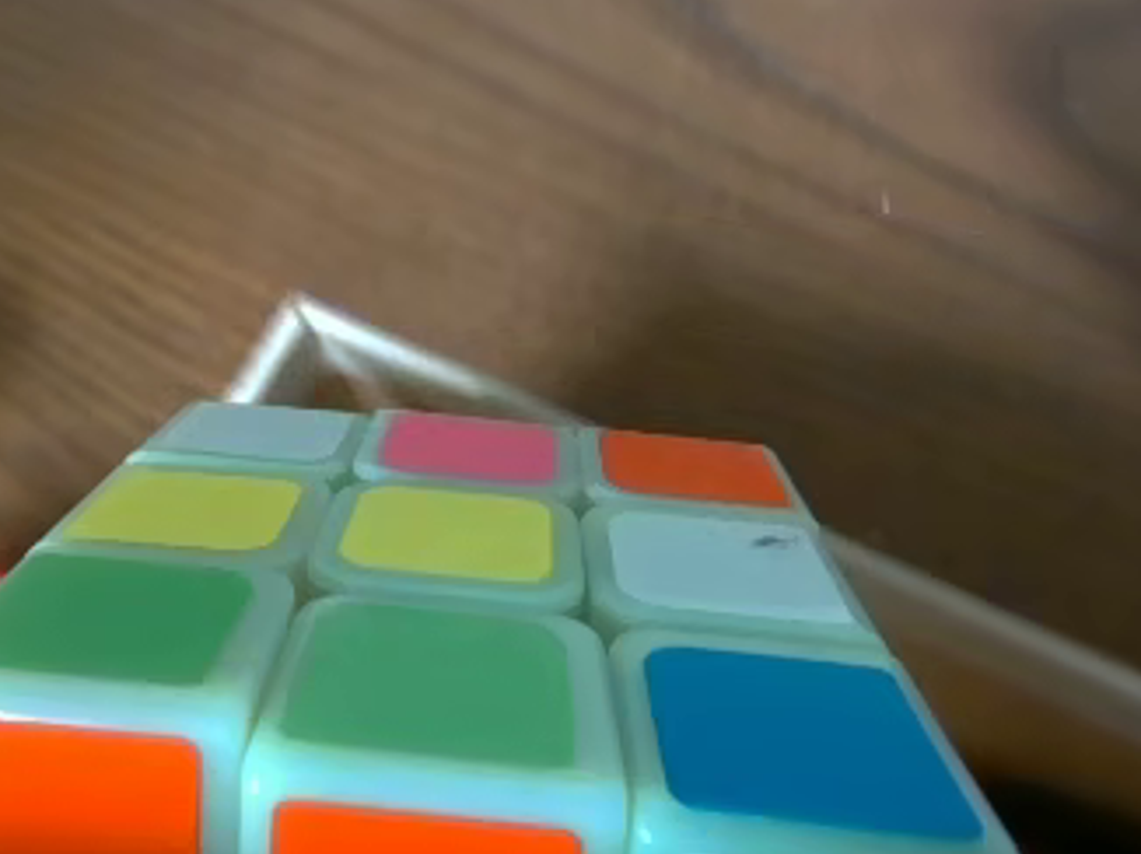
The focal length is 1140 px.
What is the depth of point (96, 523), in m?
0.083
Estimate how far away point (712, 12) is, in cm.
25.3
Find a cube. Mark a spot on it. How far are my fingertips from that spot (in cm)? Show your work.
Where the fingertips would meet: at (414, 807), depth: about 9.5 cm
Cube: at (432, 778), depth: about 5.9 cm
Forward = object depth - fingertip depth = 5.9 - 9.5 = -3.6 cm
Right of the fingertips: about 0.1 cm
Down from the fingertips: about -1.5 cm
Total distance = sqrt(forward^2 + right^2 + down^2) = sqrt((-3.6)^2 + 0.1^2 + (-1.5)^2) = 3.9 cm
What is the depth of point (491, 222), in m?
0.245
